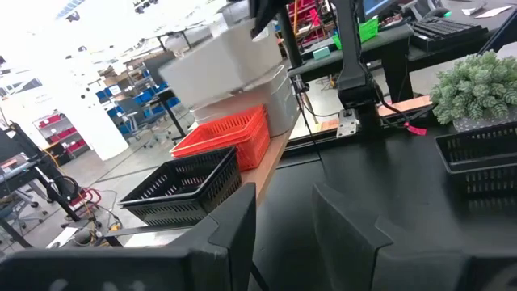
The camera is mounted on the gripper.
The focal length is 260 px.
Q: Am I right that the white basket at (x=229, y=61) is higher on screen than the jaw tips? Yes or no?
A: yes
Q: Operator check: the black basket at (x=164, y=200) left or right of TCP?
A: left
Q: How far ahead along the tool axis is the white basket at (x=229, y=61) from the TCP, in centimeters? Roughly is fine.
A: 33 cm
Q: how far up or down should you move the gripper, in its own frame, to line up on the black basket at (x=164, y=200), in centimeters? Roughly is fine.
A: 12 cm down
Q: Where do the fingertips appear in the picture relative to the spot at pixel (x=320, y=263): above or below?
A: above
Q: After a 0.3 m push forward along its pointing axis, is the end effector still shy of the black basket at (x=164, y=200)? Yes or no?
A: no
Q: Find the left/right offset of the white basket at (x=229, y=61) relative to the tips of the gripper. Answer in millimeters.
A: 61 mm left
